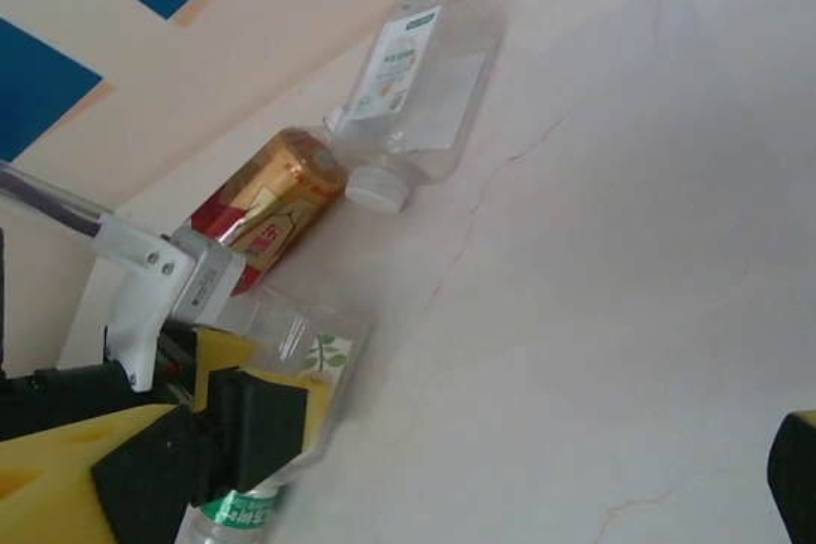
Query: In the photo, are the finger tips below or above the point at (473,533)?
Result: above
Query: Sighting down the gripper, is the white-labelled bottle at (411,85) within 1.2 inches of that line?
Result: no
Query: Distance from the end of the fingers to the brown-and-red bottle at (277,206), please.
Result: approximately 15.0 inches
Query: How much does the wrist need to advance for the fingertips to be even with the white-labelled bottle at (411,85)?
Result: approximately 12.5 inches
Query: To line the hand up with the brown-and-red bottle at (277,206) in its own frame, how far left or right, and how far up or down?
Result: 6.0 inches to the left; 4.4 inches down
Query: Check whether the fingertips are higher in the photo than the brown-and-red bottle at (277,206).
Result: no
